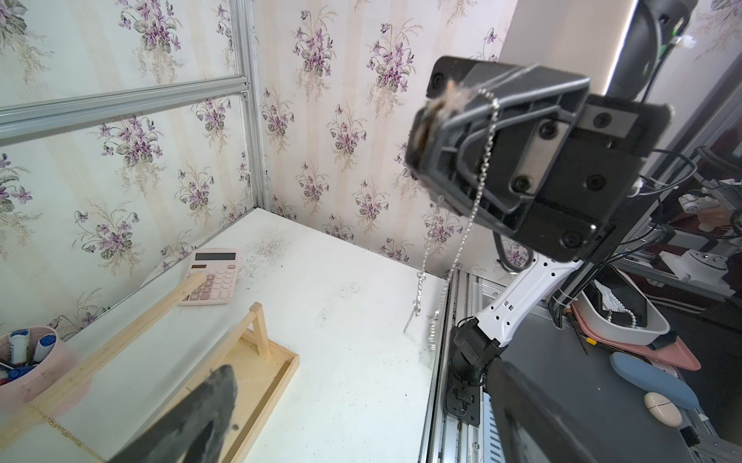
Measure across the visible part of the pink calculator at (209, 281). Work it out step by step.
Real size ~ 14.5 cm
Edges: (205, 304), (217, 248)
Apparent size = sqrt((217 - 205)**2 + (304 - 248)**2) = 57 px
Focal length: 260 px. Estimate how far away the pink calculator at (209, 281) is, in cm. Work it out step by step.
Distance = focal length * real size / apparent size = 260 * 14.5 / 57 = 66.1 cm
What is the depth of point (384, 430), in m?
0.477
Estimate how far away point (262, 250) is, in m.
0.784
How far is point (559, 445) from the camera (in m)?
0.064
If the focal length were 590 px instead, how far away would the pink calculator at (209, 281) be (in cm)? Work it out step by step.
Distance = focal length * real size / apparent size = 590 * 14.5 / 57 = 150.1 cm
